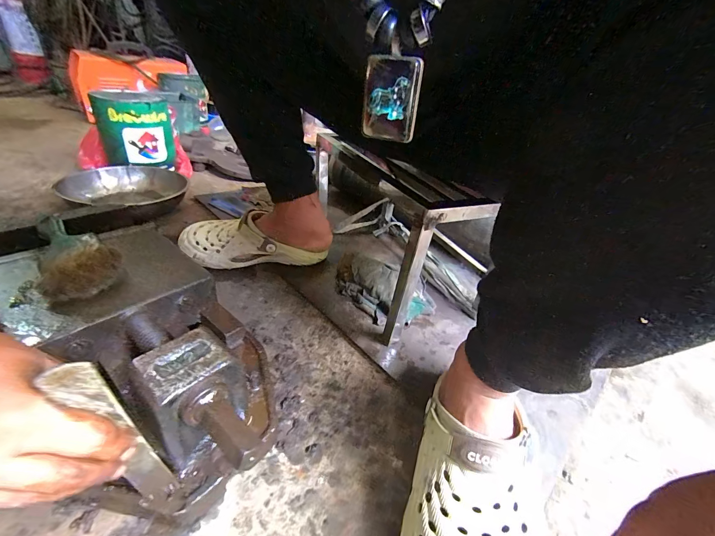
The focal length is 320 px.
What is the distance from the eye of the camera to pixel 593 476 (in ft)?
1.174

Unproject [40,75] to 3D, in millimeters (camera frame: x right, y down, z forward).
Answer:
(-1734, -1055, 1750)

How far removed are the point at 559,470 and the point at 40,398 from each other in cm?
46.4

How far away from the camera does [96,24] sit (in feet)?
4.416

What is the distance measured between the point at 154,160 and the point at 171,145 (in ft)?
0.247

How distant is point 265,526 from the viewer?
28.8 centimetres

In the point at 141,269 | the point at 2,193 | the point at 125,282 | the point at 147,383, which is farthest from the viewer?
the point at 2,193

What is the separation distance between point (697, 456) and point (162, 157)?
117.3 centimetres

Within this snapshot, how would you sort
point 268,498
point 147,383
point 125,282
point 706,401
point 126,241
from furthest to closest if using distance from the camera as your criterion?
point 706,401 > point 126,241 > point 125,282 > point 268,498 > point 147,383

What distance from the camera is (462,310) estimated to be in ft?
1.868

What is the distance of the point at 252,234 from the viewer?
21.71 inches

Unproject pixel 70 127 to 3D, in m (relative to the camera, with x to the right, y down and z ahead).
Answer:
(-1.027, -0.504, 1.144)

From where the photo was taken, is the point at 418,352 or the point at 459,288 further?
the point at 459,288

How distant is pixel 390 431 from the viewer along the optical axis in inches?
14.81

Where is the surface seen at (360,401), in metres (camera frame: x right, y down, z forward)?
(0.004, 0.168, 0.403)

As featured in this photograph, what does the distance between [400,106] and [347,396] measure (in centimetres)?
36.8

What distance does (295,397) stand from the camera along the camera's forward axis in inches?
15.53

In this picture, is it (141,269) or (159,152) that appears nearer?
(141,269)

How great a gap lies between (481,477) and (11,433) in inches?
12.65

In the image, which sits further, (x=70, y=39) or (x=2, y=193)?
(x=70, y=39)

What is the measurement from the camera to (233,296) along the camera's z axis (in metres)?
0.542

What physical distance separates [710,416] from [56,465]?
0.749 meters

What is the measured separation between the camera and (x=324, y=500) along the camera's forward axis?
0.309m
